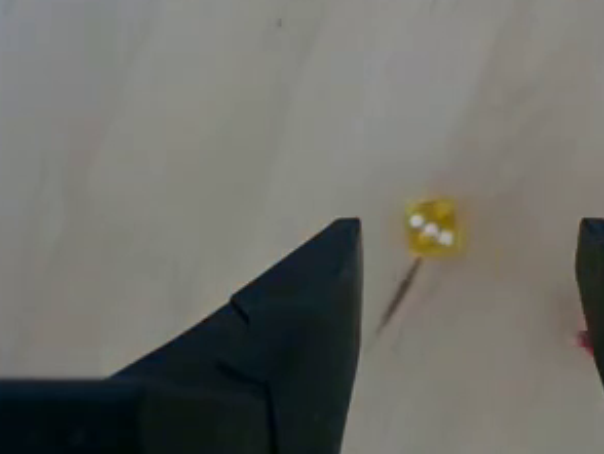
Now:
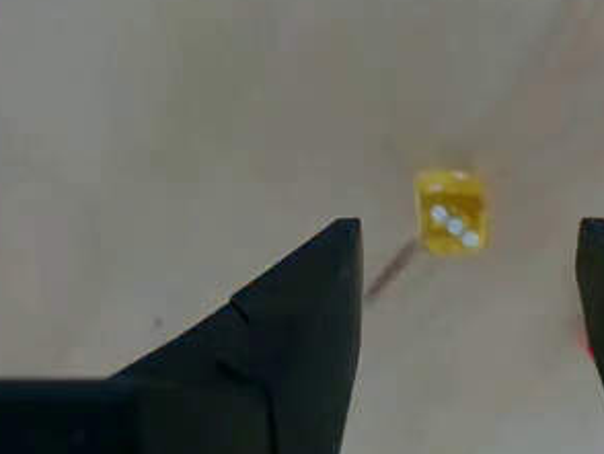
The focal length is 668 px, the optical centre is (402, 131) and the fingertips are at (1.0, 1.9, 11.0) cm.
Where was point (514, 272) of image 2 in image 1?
[499, 281]
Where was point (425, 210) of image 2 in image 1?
[409, 221]
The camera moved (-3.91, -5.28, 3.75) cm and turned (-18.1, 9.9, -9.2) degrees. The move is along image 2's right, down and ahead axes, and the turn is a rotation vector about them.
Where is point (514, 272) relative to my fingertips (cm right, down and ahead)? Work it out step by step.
Match in image 1: (499, 281)
Lens distortion: small
With the camera's turn undone = (499, 281) rotated by (18.1, -9.9, 9.2) degrees = (374, 71)
Parallax in y = 71 - 272 = -201 px
Pixels from centre = 71 - 131 = -60 px
Depth = (focal length · move down - pixels from centre · move ahead) / parallax = (668 · (-5.28) - (-60) · 3.75) / (-201) = (-3527.04 - (-225)) / (-201) = -3302.04 / (-201) = 16.4 cm
Right of the camera = (x - centre x) · depth / focal length = (514 - 402) · 16.4 / 668 = 2.7 cm
Down from the camera = (y - centre y) · depth / focal length = (272 - 131) · 16.4 / 668 = 3.5 cm
From the fingertips = (right, down, depth) - fingertips = (2.7, 3.5, 16.4) - (1.0, 1.9, 11.0) = (1.7, 1.6, 5.4) cm
Between the fingers? no
